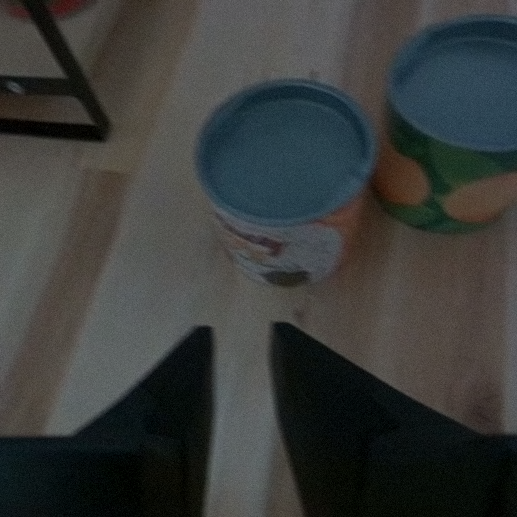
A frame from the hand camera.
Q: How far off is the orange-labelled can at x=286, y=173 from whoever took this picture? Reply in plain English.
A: That's 17.3 cm.
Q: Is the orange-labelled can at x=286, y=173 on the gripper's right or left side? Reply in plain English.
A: right
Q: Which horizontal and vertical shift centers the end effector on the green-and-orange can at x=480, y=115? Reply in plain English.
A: Slide 9.1 cm right and 4.9 cm up.
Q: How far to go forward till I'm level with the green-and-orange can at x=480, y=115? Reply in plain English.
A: Roughly 7.7 cm ahead of the tips.
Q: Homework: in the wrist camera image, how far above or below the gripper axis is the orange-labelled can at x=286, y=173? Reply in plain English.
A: 2.8 cm up.
